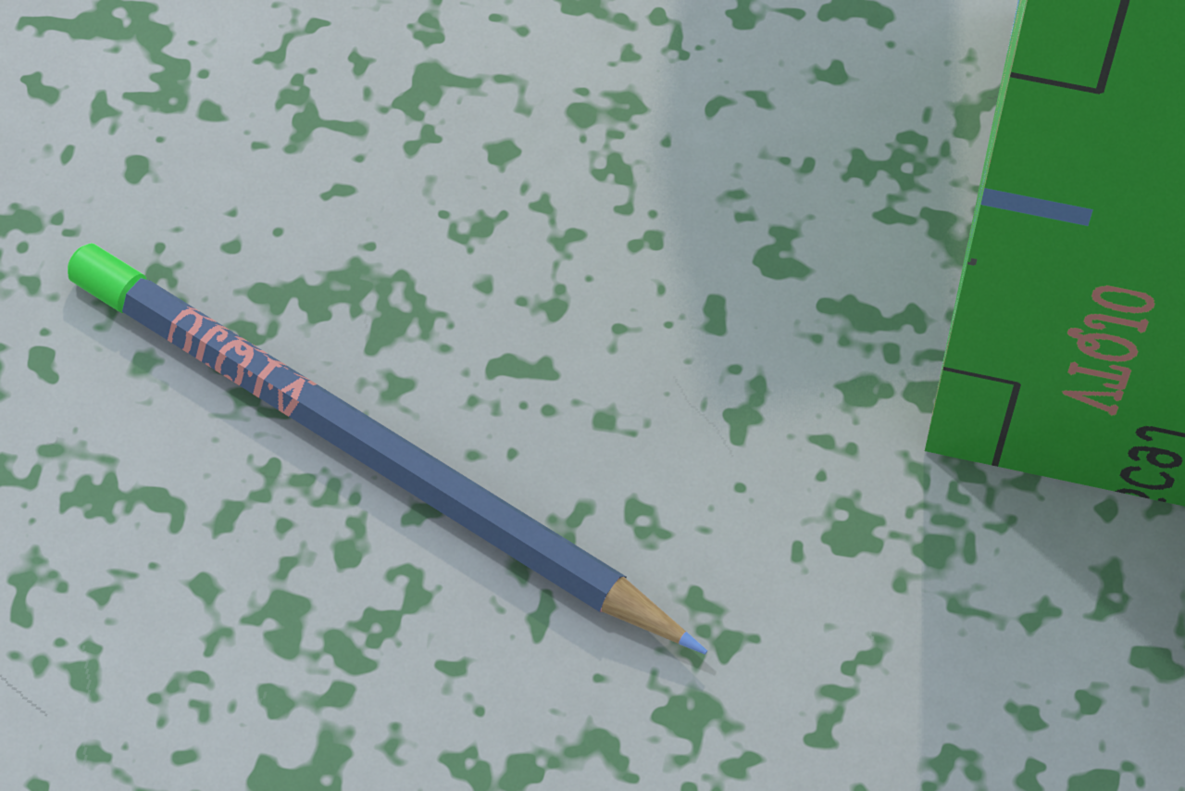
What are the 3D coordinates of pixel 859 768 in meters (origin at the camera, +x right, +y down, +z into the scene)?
(0.043, 0.060, 0.405)

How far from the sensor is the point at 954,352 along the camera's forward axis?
405 millimetres

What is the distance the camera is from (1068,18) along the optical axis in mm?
331

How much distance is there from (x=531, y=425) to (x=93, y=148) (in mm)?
101

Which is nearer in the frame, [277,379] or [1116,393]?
[1116,393]

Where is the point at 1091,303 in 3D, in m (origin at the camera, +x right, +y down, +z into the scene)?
(0.076, -0.014, 0.384)

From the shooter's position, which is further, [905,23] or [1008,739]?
[905,23]

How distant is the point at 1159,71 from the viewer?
0.335m

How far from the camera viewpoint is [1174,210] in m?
0.360

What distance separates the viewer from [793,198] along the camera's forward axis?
46.2cm

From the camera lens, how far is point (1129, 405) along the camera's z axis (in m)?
0.406

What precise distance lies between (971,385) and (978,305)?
2.4 centimetres

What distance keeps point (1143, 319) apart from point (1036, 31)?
0.067 m

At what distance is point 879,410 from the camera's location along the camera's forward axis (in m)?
0.439

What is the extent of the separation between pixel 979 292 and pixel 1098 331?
20 mm

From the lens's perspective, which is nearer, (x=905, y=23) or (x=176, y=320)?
(x=176, y=320)

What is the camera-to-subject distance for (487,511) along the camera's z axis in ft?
1.380
